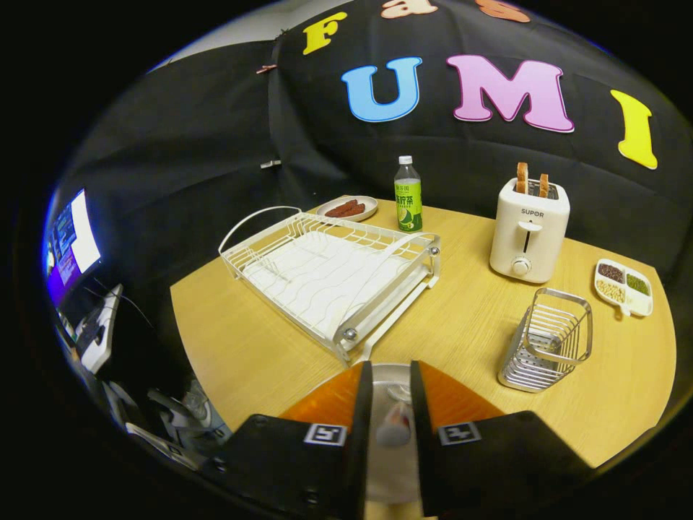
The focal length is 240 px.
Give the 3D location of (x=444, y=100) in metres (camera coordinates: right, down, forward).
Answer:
(0.247, -0.544, 0.495)

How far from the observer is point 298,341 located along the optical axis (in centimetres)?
32.8

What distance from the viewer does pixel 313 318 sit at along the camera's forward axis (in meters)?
0.358

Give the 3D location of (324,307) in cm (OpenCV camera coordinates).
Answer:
(-3.8, 8.7, 37.7)

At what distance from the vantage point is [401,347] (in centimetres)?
28.0

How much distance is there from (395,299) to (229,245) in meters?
0.859

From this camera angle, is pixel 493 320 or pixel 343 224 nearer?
pixel 493 320

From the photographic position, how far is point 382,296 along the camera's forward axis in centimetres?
27.3

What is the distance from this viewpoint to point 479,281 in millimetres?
364

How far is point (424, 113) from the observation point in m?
0.558

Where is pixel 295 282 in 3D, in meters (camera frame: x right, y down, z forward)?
(-0.101, 0.048, 0.454)

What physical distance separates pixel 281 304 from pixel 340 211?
1.345ft

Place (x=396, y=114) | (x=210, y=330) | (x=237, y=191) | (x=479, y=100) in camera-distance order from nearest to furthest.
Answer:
1. (x=210, y=330)
2. (x=479, y=100)
3. (x=396, y=114)
4. (x=237, y=191)

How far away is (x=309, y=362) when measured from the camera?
289mm

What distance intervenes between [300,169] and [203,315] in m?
0.812

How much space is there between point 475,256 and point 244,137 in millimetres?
1032

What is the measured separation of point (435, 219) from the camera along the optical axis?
0.614m

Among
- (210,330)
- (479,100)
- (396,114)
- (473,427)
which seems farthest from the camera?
(396,114)

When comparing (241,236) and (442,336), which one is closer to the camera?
(442,336)

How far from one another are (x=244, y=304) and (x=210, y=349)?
135 millimetres

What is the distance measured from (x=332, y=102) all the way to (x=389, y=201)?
1.695ft

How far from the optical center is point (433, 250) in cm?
34.2

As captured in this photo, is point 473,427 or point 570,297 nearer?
point 473,427
